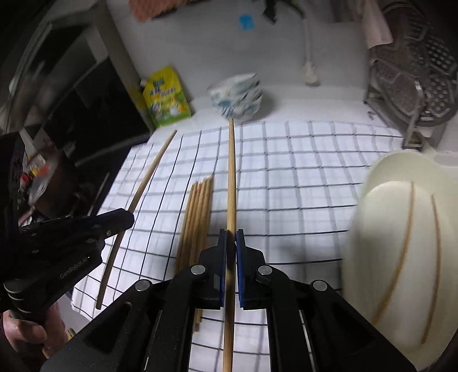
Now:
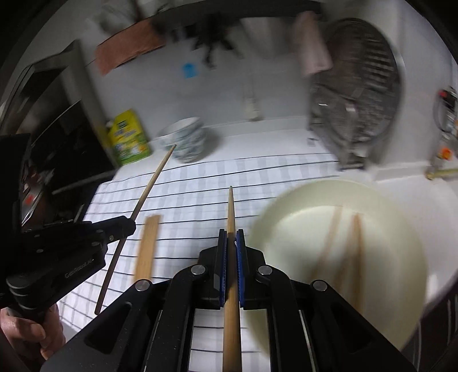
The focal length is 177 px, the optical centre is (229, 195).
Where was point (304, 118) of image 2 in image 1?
[362, 91]
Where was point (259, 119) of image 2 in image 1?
[317, 85]
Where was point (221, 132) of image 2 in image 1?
[277, 94]
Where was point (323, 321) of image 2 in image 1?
on the gripper
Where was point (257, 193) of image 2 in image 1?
[332, 160]
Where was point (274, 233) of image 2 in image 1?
[364, 205]
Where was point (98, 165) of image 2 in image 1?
[130, 128]
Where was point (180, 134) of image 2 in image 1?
[238, 89]
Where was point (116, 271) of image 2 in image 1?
[155, 252]
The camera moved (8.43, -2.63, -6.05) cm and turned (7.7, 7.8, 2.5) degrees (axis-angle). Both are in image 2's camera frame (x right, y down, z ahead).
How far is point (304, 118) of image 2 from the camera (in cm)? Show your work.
Same point in image 1: (362, 91)
Lens distortion: too large to triangulate
Depth ≈ 48.9 cm
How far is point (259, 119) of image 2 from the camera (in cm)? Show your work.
Same point in image 1: (317, 85)
Lens distortion: too large to triangulate
Depth ≈ 50.3 cm
